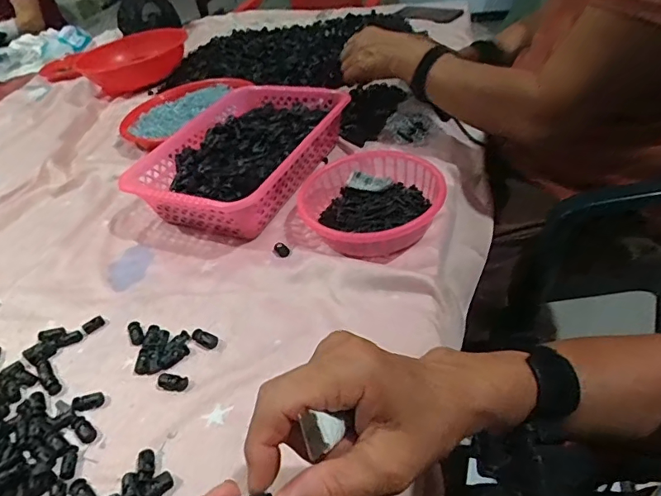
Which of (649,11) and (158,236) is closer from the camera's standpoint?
(649,11)

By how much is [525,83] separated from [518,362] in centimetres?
41.6

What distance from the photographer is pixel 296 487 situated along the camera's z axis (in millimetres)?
214

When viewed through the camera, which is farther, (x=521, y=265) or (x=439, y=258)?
(x=521, y=265)

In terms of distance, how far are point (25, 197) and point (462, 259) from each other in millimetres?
660

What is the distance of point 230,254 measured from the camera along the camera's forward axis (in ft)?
1.943

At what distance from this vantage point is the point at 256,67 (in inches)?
35.84

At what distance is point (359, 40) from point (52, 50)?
94.1cm

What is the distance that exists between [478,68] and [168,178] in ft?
1.426

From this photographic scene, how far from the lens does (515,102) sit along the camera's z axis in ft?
1.993

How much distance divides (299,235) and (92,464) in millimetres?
318

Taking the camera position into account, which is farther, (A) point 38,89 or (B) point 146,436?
(A) point 38,89

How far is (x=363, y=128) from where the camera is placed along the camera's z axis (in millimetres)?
759

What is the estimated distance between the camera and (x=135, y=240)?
638mm

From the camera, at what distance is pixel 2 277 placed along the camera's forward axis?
0.623 metres

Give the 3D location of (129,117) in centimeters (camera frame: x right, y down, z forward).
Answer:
(-34.8, -22.5, 84.4)

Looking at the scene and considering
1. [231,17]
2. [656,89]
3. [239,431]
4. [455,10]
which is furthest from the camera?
[231,17]

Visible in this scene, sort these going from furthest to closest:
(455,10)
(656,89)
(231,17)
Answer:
(231,17)
(455,10)
(656,89)

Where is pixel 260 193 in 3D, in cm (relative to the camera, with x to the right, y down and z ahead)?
(-8.2, -6.5, 57.6)

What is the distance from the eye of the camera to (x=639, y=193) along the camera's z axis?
0.560 meters

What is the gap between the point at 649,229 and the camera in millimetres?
598

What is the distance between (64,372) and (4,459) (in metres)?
0.096

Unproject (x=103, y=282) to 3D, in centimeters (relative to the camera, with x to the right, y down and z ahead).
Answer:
(-27.3, 4.1, 58.7)
